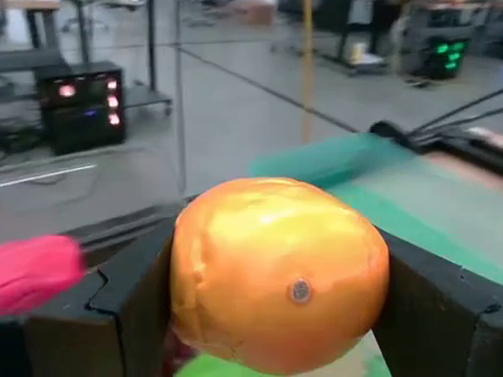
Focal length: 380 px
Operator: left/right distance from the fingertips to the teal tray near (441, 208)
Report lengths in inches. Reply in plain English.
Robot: Probably 8.6 inches right.
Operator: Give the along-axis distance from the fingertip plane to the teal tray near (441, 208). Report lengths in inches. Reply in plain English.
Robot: I'd say 11.0 inches.
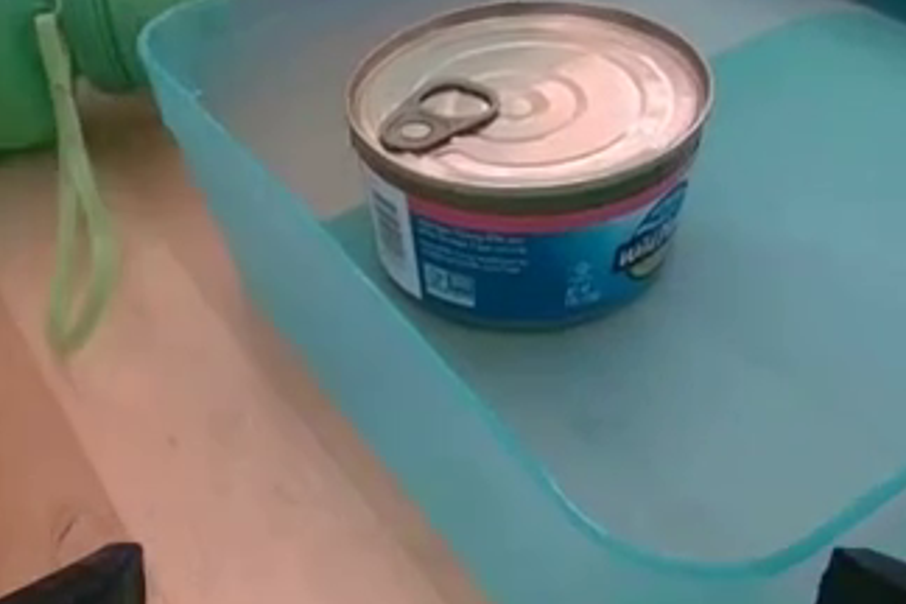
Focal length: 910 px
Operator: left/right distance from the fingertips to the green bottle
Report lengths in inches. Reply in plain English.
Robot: Probably 4.5 inches left.
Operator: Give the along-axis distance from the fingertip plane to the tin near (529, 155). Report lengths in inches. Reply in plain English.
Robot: I'd say 4.5 inches.
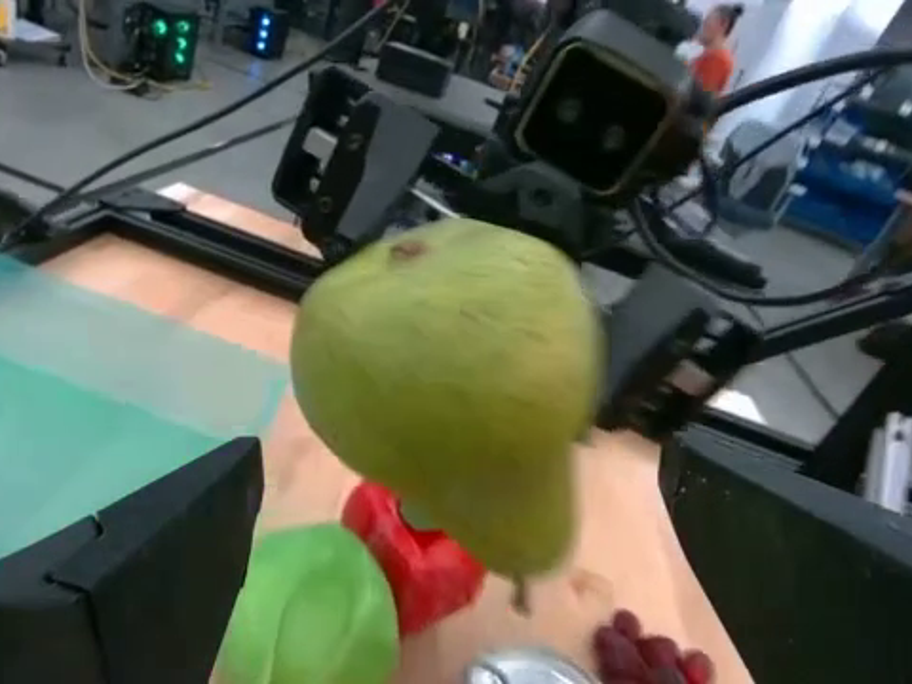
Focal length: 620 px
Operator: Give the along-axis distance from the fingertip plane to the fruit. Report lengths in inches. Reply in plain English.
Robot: I'd say 0.7 inches.
